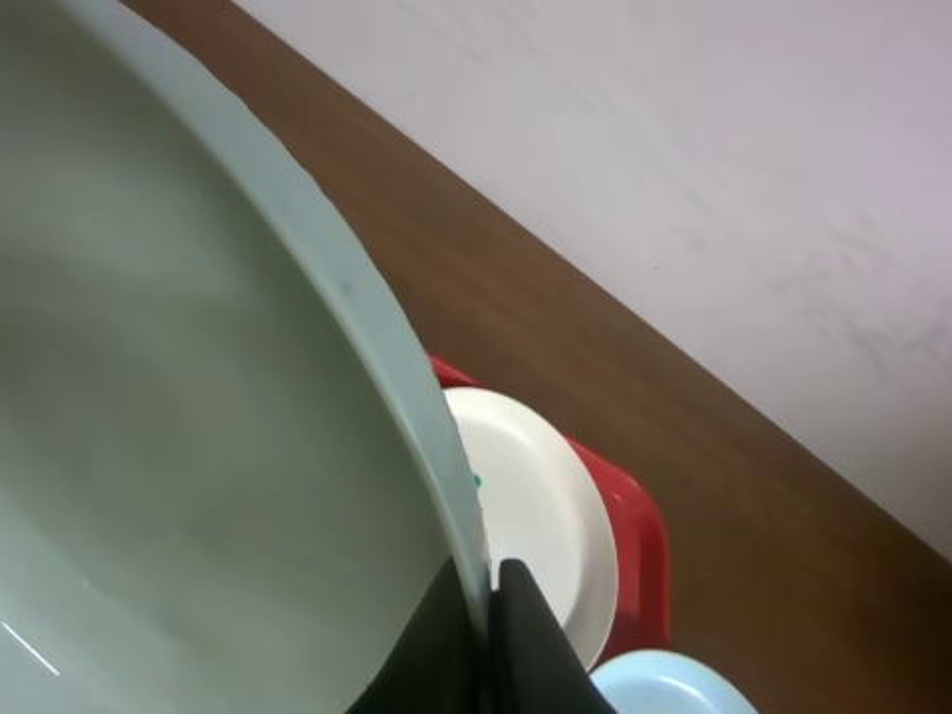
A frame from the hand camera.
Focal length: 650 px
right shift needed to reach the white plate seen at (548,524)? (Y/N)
Y
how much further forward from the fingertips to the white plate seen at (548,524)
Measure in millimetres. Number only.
272
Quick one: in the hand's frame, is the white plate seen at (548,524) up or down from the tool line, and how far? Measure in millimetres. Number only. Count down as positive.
210
